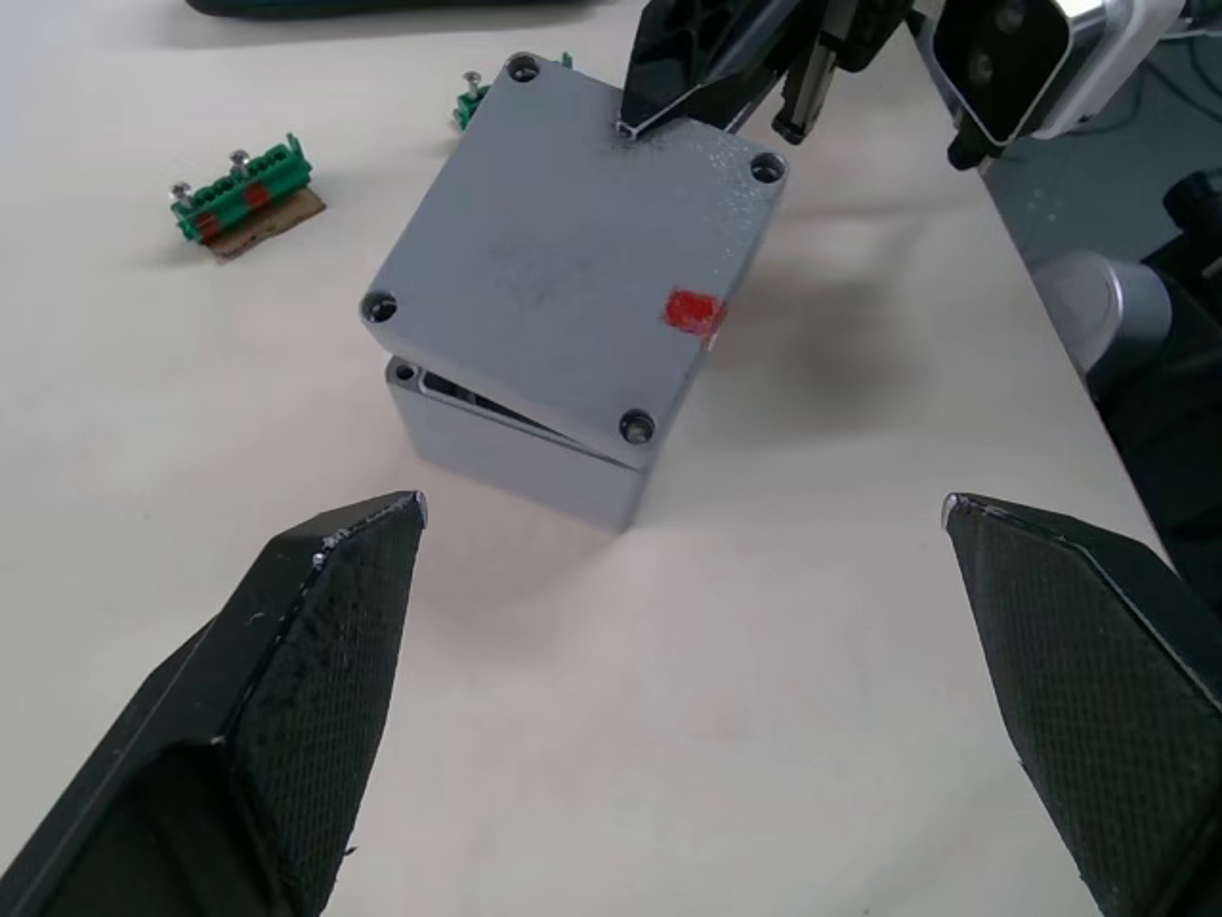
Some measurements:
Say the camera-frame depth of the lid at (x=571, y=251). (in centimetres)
16.9
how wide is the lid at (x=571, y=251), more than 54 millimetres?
Yes
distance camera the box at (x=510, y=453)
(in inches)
7.6
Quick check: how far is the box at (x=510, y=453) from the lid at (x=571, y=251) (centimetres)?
5.5
